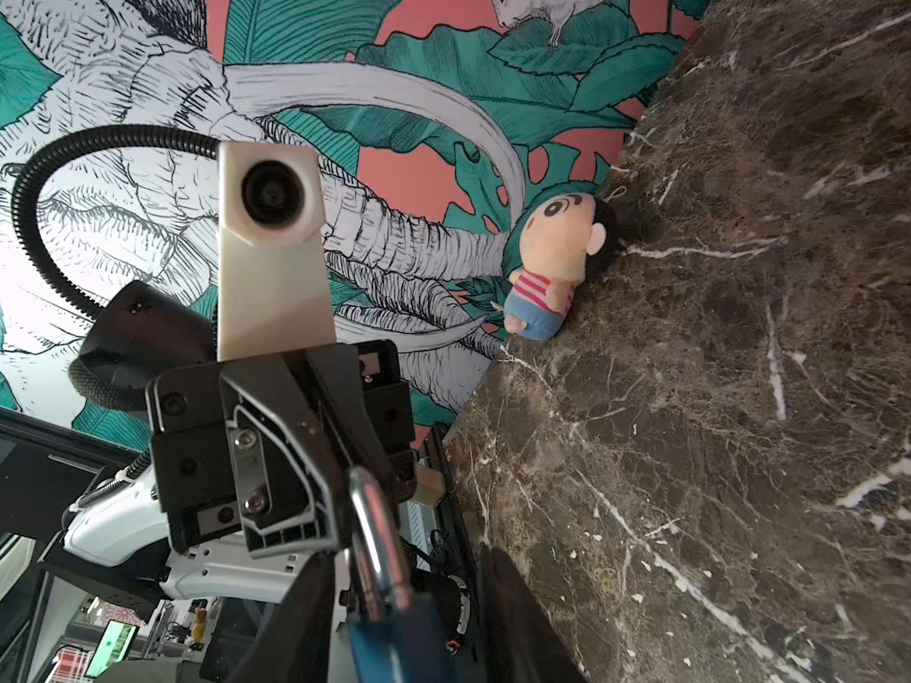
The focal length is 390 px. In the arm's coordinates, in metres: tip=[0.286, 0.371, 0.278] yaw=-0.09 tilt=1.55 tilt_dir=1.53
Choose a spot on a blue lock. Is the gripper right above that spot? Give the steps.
Blue lock: pixel (397, 643)
Spot straight below the gripper: right of the picture
Offset right in the picture: about 0.014 m, after correcting for the viewing angle (in raw pixels, the point is left of the landing spot)
Offset up in the picture: about -0.022 m
Picture right, in the arm's axes = (cos(yaw), sin(yaw)) = (cos(-0.09), sin(-0.09)) = (0.996, -0.090)
Picture up, in the arm's axes = (-sin(yaw), cos(yaw)) = (0.090, 0.996)
Move = offset right * picture right + offset up * picture up = 0.014 * (0.996, -0.090) + (-0.022) * (0.090, 0.996) = (0.012, -0.023) m
Target = tip + move = (0.286, 0.371) + (0.012, -0.023) = (0.298, 0.348) m
Distance to move = sqrt(0.012^2 + (-0.023)^2) = 0.026 m
Lined up (within 0.02 m)? 0.026 >= 0.02, so no
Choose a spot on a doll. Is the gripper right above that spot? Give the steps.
Doll: pixel (554, 265)
Spot straight below the gripper: right of the picture
Offset right in the picture: about 0.037 m, after correcting for the viewing angle (in raw pixels, the point is left of the landing spot)
Offset up in the picture: about 0.388 m
Picture right, in the arm's axes = (cos(yaw), sin(yaw)) = (cos(-0.09), sin(-0.09)) = (0.996, -0.090)
Picture up, in the arm's axes = (-sin(yaw), cos(yaw)) = (0.090, 0.996)
Move = offset right * picture right + offset up * picture up = 0.037 * (0.996, -0.090) + 0.388 * (0.090, 0.996) = (0.072, 0.383) m
Target = tip + move = (0.286, 0.371) + (0.072, 0.383) = (0.358, 0.754) m
Distance to move = sqrt(0.072^2 + 0.383^2) = 0.390 m
Lined up (within 0.02 m)? 0.390 >= 0.02, so no
